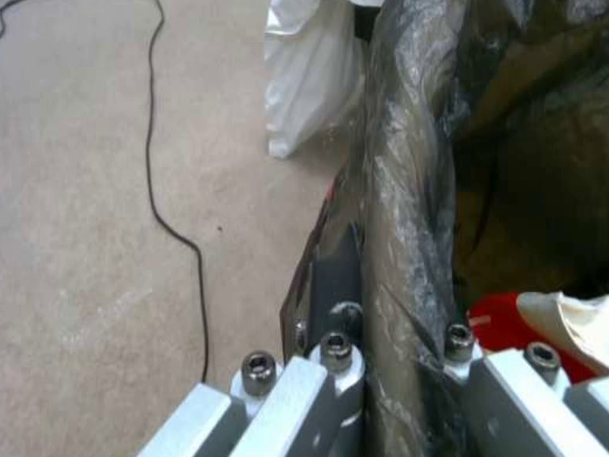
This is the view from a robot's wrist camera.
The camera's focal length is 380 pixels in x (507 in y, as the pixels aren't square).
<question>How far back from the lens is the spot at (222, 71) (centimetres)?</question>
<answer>107.6cm</answer>
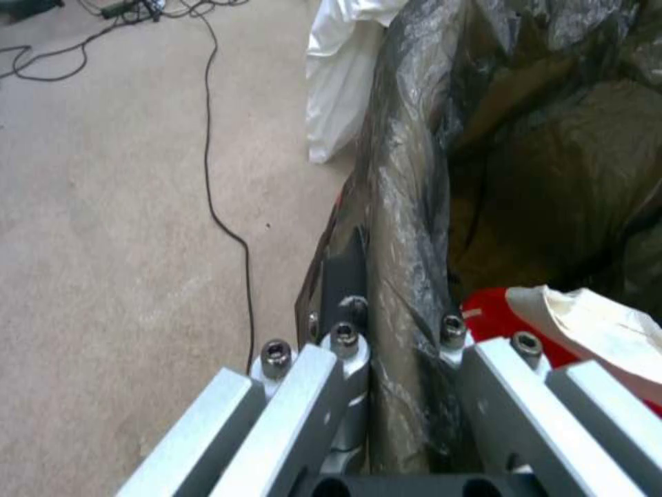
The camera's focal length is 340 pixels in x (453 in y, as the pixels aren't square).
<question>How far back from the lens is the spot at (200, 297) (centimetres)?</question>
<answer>64.0cm</answer>
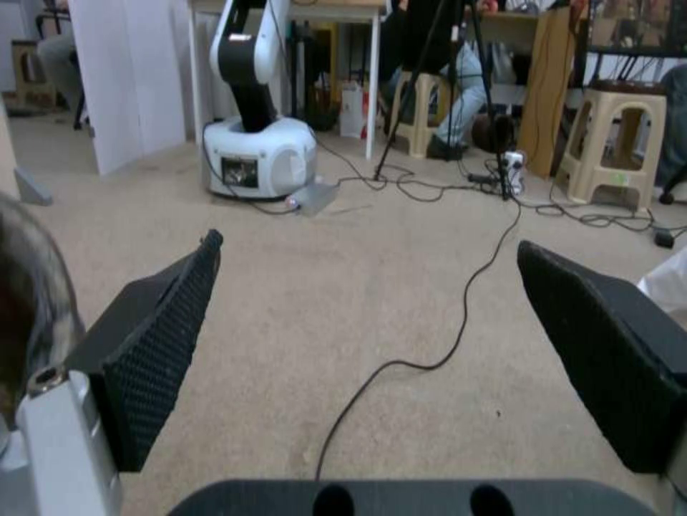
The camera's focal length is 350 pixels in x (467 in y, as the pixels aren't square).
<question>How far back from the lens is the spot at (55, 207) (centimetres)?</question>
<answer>140.6cm</answer>
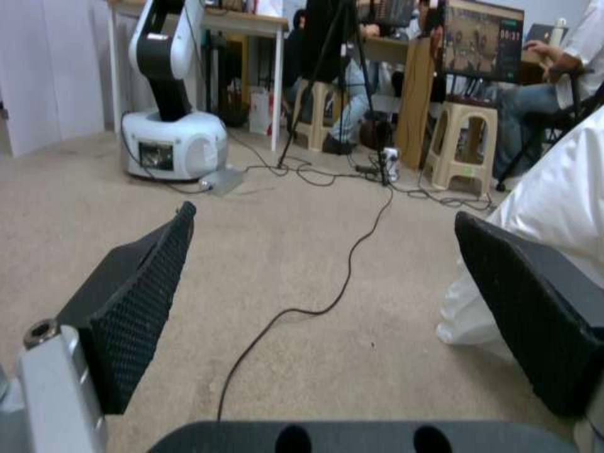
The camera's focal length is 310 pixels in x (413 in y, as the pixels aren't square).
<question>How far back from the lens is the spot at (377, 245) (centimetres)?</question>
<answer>119.7cm</answer>
